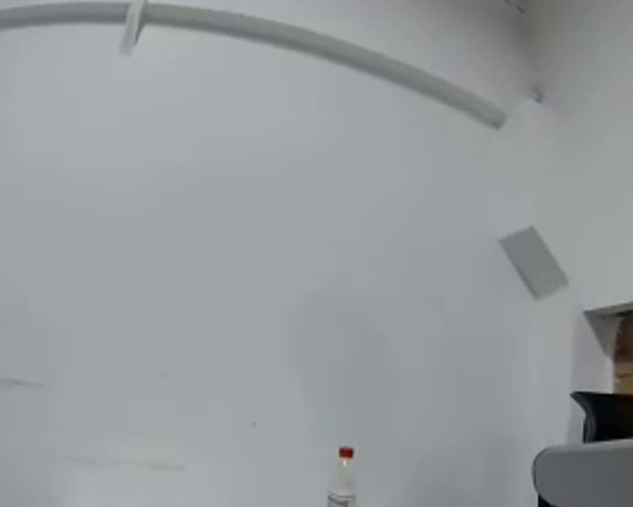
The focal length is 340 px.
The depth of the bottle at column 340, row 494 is 60.3 cm.
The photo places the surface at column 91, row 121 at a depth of 92.6 cm.
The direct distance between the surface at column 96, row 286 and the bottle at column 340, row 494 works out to 75.3 cm.
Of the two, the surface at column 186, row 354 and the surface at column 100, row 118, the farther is the surface at column 100, row 118.
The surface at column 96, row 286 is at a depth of 77.1 cm.
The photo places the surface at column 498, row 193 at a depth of 114.8 cm.
